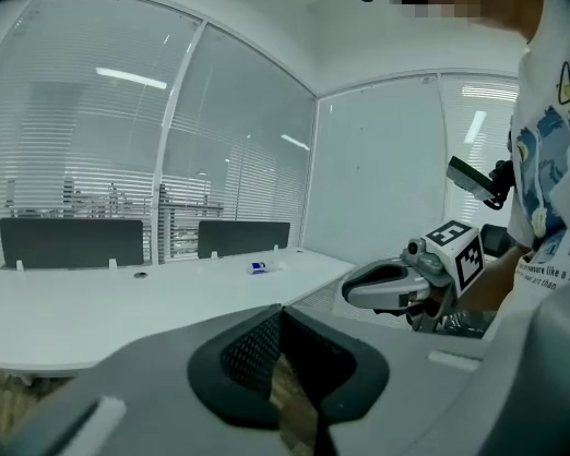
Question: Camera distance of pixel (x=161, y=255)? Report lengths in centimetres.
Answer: 77.4 centimetres

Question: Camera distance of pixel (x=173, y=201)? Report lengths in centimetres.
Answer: 78.8 centimetres

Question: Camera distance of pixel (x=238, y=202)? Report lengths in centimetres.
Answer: 109.4 centimetres

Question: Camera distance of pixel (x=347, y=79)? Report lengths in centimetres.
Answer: 119.8 centimetres

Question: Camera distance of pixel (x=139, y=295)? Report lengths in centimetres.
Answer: 48.6 centimetres

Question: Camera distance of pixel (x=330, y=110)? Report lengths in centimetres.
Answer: 138.3 centimetres

